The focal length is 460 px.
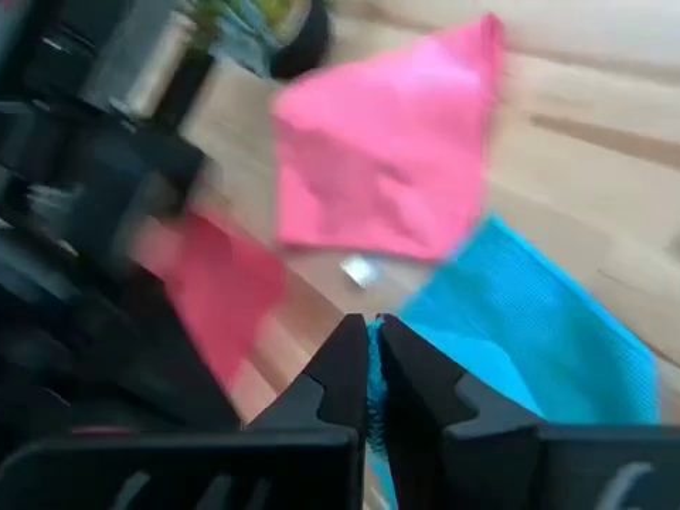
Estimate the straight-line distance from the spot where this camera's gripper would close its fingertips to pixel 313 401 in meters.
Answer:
0.05

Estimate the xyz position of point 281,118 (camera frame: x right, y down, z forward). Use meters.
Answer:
(-0.050, -0.116, 0.390)

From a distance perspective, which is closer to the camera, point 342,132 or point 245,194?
point 342,132

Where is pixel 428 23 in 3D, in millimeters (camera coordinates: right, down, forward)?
(73, -192, 382)

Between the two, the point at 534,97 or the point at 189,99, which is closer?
the point at 534,97

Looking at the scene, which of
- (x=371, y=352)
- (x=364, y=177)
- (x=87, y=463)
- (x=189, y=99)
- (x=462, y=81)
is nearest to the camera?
(x=87, y=463)

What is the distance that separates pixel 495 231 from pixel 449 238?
0.102ft

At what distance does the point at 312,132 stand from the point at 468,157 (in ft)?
0.41

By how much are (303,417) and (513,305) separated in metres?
0.23

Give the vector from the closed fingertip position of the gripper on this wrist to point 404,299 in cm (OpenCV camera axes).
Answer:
(3.7, 1.2, 21.7)

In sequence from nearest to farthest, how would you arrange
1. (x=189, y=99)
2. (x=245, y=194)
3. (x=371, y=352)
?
(x=371, y=352), (x=245, y=194), (x=189, y=99)

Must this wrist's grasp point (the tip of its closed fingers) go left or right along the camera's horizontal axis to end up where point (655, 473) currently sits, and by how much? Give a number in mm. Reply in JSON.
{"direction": "right", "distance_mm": 17}

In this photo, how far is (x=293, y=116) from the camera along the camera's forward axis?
0.38 meters

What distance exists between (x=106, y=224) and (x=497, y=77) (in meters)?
0.28

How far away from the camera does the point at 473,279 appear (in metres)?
0.29

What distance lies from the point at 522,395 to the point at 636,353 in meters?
0.06

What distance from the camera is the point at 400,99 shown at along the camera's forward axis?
0.34 meters

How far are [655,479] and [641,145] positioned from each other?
28.0 centimetres

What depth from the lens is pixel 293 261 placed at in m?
0.40

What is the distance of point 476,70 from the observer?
32.1 centimetres

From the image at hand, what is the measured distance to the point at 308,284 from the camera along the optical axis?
38.2cm

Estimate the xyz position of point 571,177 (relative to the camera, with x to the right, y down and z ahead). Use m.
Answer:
(0.140, -0.047, 0.281)

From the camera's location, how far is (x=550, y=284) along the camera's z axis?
265 mm

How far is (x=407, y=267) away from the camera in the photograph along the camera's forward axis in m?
0.33

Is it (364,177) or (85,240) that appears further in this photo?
(364,177)

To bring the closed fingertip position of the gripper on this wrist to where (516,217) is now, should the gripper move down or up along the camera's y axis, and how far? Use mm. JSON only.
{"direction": "up", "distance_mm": 43}

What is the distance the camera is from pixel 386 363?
8.7cm
